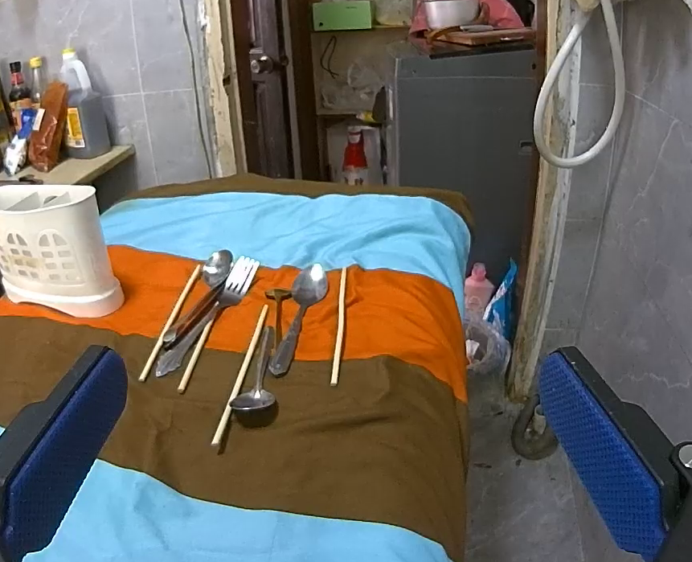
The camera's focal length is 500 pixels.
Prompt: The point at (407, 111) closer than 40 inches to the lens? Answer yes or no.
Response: No

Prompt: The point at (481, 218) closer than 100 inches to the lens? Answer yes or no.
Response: Yes

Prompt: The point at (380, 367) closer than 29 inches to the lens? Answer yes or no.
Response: Yes

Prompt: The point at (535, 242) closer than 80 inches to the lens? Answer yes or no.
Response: Yes

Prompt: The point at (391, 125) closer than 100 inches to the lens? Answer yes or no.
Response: Yes

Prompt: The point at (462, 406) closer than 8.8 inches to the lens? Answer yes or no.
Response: No

